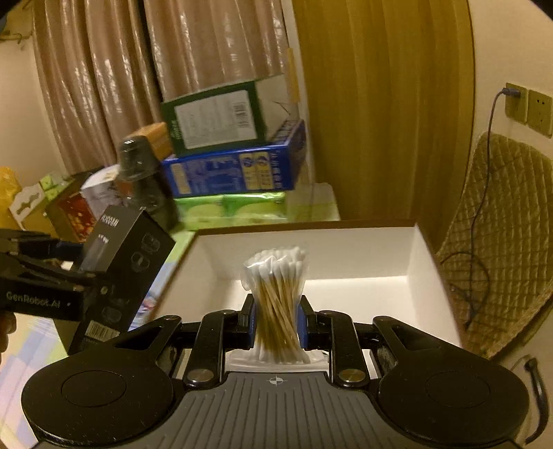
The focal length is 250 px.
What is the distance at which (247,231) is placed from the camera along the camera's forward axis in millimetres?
376

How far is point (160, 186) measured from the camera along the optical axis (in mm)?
552

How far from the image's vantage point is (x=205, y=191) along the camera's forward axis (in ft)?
1.71

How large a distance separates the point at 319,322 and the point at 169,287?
264 millimetres

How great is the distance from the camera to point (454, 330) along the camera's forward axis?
0.648ft

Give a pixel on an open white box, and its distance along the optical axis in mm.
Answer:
[346, 256], 375 mm

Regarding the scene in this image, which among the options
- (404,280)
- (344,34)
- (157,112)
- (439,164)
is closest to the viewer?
(404,280)

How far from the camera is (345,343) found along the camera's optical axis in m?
0.07

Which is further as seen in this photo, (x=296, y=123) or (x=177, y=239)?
(x=177, y=239)

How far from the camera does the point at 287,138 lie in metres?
0.45

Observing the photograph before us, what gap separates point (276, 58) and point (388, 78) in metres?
0.84

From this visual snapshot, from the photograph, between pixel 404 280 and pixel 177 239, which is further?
pixel 177 239

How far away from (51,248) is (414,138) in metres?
0.76

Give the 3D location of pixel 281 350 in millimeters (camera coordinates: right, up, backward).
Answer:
(4, -53, -117)

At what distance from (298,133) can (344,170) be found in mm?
202

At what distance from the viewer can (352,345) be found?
0.07 m

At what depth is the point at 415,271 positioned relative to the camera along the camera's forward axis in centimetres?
33.6

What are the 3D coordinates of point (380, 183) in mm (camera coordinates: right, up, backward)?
(298, 157, -668)
